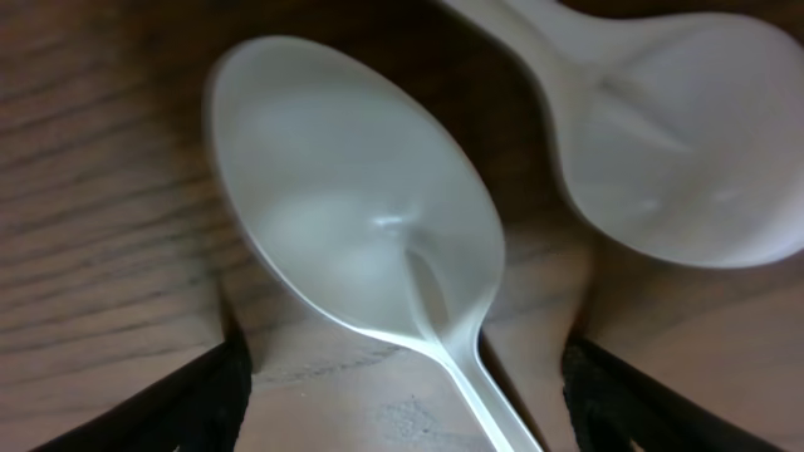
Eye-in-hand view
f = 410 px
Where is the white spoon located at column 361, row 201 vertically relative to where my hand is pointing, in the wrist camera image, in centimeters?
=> up 4.4 cm
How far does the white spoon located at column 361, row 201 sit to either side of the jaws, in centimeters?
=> left 0.7 cm
